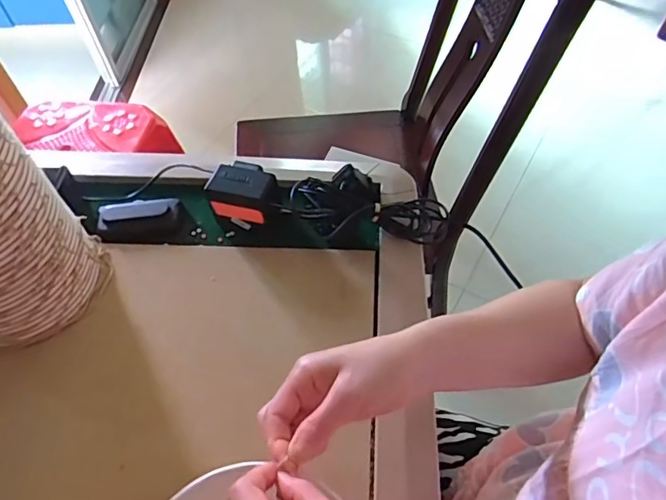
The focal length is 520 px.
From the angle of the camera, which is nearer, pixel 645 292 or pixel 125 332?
pixel 645 292

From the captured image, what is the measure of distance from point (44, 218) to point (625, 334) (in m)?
0.512

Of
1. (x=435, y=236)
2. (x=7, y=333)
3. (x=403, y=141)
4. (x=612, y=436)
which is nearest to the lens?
(x=612, y=436)

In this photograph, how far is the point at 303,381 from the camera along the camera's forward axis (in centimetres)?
36.1

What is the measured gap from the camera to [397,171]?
0.697 metres

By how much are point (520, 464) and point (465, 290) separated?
0.886 metres

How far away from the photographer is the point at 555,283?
0.468 metres

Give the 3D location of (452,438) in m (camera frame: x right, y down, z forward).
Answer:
(0.154, 0.242, 0.673)

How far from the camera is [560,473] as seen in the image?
377 mm

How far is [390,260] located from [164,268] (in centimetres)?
26.9

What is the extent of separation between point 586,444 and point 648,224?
2.304 m

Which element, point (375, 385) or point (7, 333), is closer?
point (375, 385)

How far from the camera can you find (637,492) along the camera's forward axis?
30.0 cm

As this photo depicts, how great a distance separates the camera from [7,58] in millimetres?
2066

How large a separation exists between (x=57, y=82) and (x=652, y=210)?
102.70 inches

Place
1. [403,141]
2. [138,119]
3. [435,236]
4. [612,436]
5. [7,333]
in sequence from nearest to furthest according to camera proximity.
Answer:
[612,436] < [7,333] < [435,236] < [138,119] < [403,141]

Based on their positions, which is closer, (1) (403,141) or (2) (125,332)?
(2) (125,332)

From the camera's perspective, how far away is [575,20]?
647mm

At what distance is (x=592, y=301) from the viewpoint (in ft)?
1.358

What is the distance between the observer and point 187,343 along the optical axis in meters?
0.576

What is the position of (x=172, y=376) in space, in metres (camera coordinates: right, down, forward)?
(-0.171, 0.135, 0.559)

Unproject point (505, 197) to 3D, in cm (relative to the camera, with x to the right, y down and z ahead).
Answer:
(74.1, -22.5, 223.1)

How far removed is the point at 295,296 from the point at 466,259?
887 millimetres
